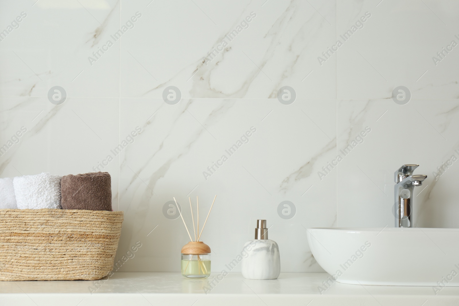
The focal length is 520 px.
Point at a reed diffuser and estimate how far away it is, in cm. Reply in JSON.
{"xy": [195, 248], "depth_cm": 122.9}
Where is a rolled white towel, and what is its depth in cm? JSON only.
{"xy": [38, 191], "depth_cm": 118.8}
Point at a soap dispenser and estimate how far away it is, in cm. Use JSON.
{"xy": [260, 256], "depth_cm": 123.9}
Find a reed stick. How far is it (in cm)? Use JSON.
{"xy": [207, 218], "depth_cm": 129.1}
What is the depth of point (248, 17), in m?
1.435
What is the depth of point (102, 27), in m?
1.432
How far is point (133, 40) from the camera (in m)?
1.428
